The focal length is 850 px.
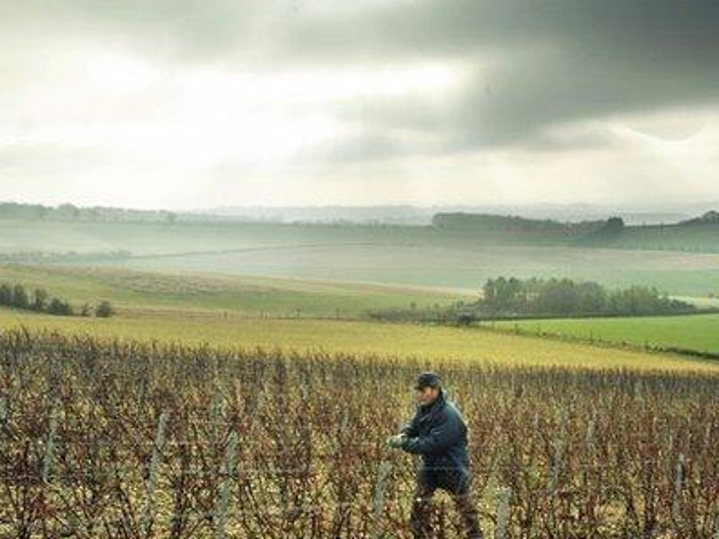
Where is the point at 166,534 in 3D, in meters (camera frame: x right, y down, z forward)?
(-2.25, 3.10, 10.02)

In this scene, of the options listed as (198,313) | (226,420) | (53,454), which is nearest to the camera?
(53,454)

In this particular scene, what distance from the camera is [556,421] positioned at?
20.4 meters

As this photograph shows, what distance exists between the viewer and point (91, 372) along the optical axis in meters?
20.8

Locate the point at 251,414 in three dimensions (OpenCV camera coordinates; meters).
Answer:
(-2.14, 2.89, 16.98)

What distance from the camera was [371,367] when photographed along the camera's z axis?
29.9 metres

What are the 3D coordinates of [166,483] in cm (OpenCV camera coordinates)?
(-304, 338, 1355)

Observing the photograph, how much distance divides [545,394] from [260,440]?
61.9ft

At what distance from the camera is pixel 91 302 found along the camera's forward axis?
75.5m

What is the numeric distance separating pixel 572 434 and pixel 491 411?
1976 millimetres

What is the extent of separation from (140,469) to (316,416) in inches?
113

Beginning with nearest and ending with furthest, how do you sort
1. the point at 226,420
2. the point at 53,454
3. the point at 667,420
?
the point at 53,454 < the point at 226,420 < the point at 667,420

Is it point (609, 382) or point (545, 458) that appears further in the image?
point (609, 382)

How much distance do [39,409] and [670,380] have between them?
31.7 metres

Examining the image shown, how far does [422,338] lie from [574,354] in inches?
457

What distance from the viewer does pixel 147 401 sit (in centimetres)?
1970

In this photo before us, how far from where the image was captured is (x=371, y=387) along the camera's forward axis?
26.4 metres

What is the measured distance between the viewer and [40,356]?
2950cm

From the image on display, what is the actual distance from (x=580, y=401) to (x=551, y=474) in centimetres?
1231

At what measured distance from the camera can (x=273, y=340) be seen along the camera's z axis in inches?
2162

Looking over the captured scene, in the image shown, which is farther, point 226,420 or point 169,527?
point 226,420

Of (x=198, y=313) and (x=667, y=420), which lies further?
(x=198, y=313)

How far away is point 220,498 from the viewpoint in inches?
364
